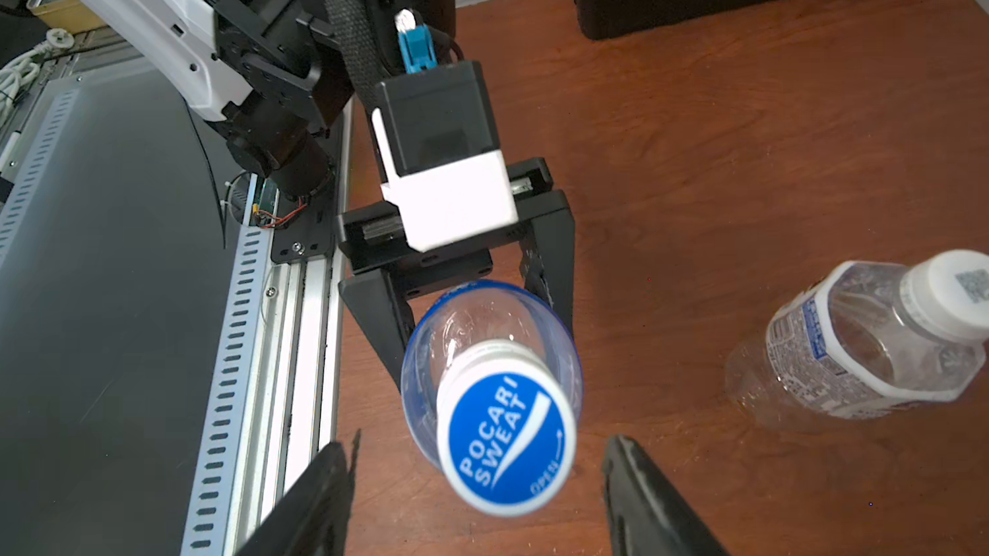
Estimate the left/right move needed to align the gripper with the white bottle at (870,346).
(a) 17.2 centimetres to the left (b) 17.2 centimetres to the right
(b) 17.2 centimetres to the right
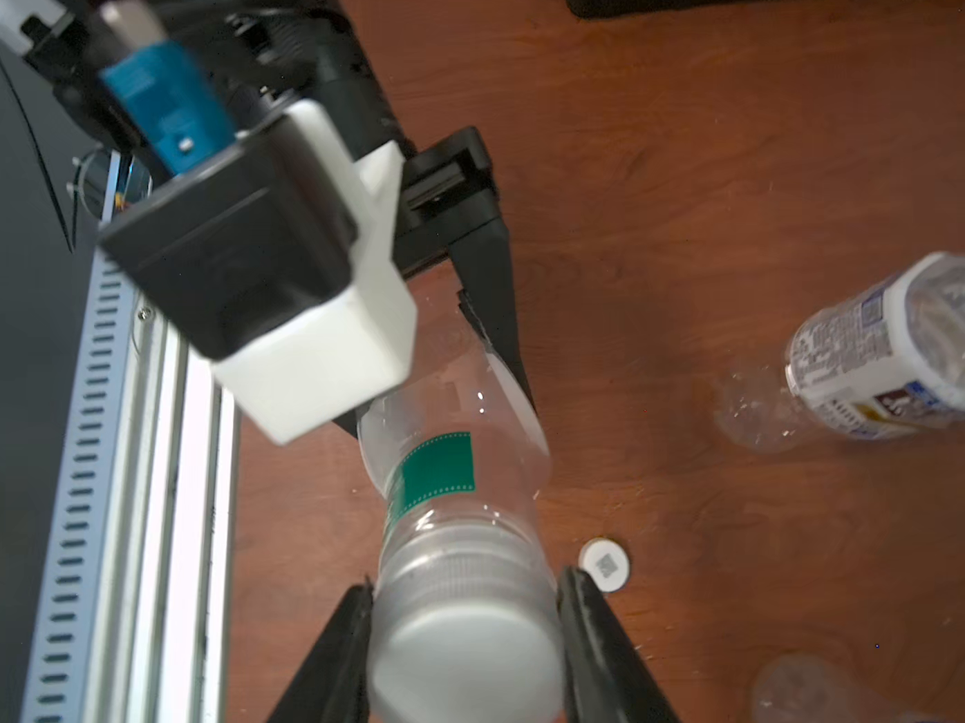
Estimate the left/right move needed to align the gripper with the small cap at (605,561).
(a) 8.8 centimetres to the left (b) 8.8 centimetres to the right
(b) 8.8 centimetres to the right
